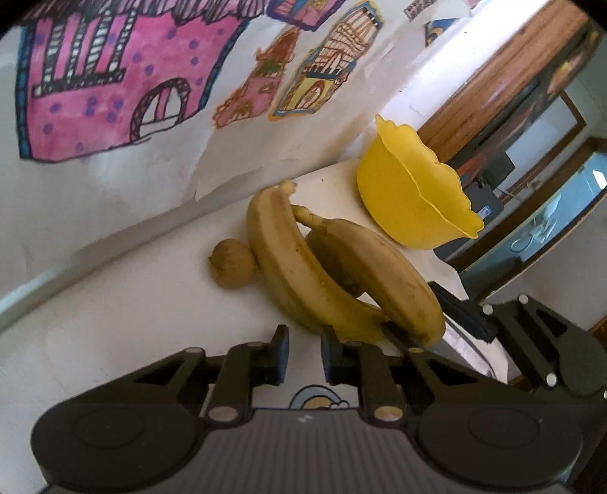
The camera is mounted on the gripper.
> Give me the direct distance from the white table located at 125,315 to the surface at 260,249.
About 84 mm apart.
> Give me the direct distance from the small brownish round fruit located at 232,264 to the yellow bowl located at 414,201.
About 225 mm apart.
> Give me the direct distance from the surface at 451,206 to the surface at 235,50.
About 419 mm apart.
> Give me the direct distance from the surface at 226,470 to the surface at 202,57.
About 114 mm apart.
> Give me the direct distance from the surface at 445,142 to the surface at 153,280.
About 467 mm apart.
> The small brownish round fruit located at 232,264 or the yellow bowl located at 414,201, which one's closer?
The small brownish round fruit, it seems.
